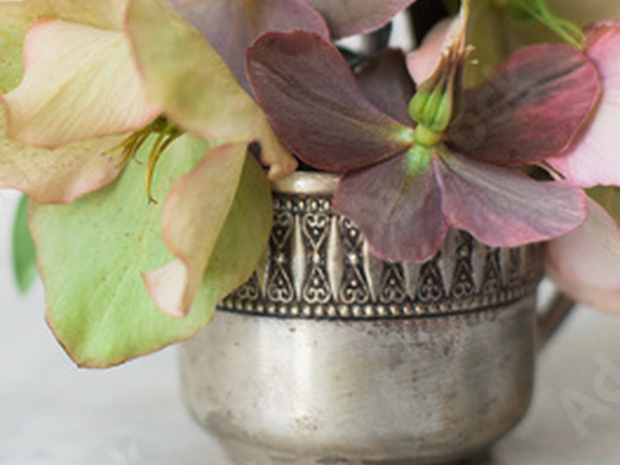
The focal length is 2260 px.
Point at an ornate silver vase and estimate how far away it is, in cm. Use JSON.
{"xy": [365, 348], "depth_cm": 41.9}
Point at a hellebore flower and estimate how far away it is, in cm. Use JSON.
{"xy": [95, 149], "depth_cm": 41.6}
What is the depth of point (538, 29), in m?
0.436
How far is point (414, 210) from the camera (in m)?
0.399
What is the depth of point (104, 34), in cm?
39.4
